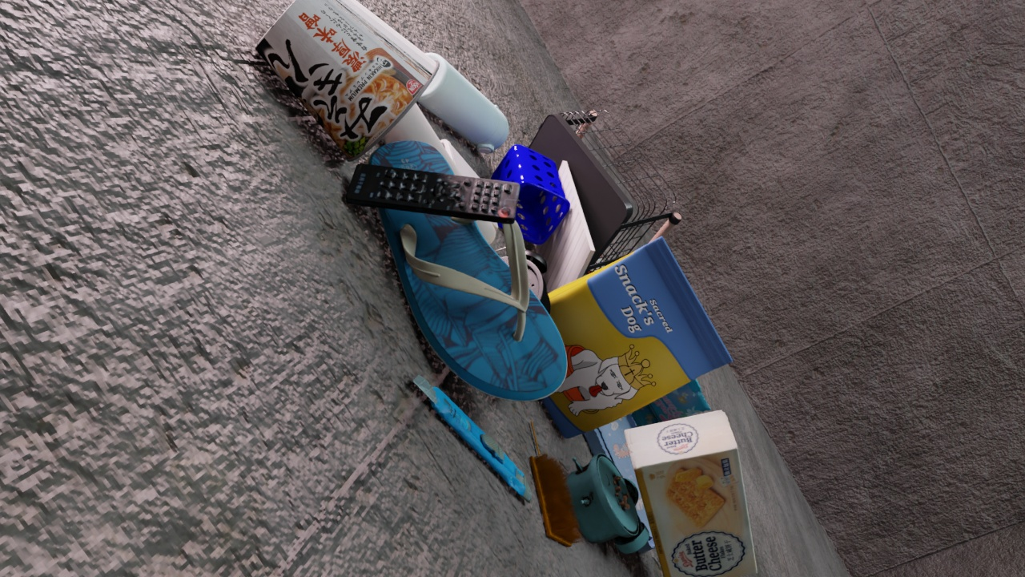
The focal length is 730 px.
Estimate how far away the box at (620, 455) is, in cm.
93.8
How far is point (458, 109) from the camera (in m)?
1.006
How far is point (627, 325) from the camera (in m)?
0.769
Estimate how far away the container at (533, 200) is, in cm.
105.8
